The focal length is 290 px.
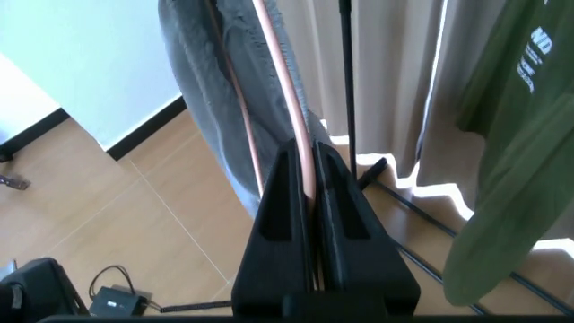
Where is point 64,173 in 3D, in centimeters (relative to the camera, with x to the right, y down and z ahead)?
(-134.2, 6.4, 173.2)

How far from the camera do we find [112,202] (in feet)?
4.924

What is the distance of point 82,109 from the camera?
4.879ft

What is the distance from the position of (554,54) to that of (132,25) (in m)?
1.667

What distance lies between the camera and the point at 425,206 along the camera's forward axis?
3.425 ft

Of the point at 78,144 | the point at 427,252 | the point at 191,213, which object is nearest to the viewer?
the point at 427,252

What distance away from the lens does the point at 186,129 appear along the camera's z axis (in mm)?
1679

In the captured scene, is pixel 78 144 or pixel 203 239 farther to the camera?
pixel 78 144

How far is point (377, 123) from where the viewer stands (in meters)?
1.061

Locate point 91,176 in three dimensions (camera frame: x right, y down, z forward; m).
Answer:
(-1.128, 0.077, 1.662)

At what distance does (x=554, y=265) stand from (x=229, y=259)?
3.504 ft

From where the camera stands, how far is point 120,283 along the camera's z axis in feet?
3.989

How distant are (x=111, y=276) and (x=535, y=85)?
4.979ft

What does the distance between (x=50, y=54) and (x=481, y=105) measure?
1.656 meters

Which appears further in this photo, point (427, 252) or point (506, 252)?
point (427, 252)

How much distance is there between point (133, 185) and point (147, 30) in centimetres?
82.3

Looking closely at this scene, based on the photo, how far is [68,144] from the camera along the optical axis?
188.8 centimetres

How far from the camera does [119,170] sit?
1630 millimetres

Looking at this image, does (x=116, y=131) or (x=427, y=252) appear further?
(x=116, y=131)

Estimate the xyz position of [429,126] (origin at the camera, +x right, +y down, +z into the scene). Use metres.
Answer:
(0.425, -0.109, 0.858)

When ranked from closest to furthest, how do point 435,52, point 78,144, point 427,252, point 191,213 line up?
point 435,52 → point 427,252 → point 191,213 → point 78,144

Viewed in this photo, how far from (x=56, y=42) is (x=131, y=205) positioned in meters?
0.813

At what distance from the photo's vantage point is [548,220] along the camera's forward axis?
371mm
